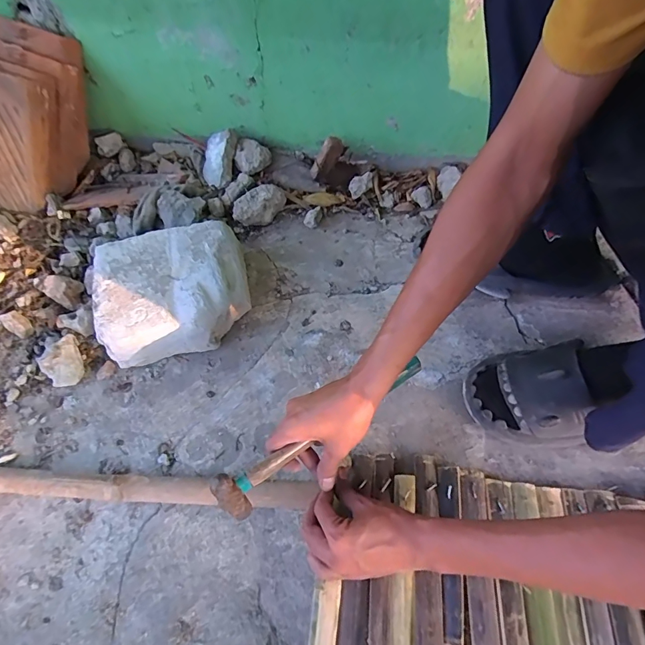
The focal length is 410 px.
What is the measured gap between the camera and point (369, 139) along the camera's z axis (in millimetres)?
821

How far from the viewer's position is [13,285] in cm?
78.6

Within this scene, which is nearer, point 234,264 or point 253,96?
point 234,264

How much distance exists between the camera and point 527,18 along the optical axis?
44.9cm

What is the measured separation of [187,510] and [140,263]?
381mm

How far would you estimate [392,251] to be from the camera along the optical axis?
0.76 metres

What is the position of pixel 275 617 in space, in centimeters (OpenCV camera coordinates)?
(-5.4, 34.1, 47.7)

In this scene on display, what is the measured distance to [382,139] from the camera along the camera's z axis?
812 millimetres

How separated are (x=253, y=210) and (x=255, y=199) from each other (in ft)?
0.07

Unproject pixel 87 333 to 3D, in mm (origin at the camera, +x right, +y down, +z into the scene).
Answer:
(-406, 19, 723)

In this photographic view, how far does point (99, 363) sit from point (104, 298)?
13.0 centimetres

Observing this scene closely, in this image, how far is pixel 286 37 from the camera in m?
0.69

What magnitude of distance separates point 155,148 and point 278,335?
555 millimetres

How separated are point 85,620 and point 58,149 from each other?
0.80m

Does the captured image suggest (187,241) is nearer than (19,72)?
Yes

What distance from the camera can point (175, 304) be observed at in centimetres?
63.0

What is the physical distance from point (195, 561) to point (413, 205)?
2.285 ft

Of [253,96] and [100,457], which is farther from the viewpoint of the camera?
[253,96]

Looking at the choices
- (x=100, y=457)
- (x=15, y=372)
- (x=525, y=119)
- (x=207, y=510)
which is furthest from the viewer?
(x=15, y=372)

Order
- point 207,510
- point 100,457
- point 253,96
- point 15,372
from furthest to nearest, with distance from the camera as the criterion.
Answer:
point 253,96, point 15,372, point 100,457, point 207,510

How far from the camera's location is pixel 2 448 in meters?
0.64

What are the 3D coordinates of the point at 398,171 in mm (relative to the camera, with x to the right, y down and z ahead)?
(158, -315, 862)

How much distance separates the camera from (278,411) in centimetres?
61.9
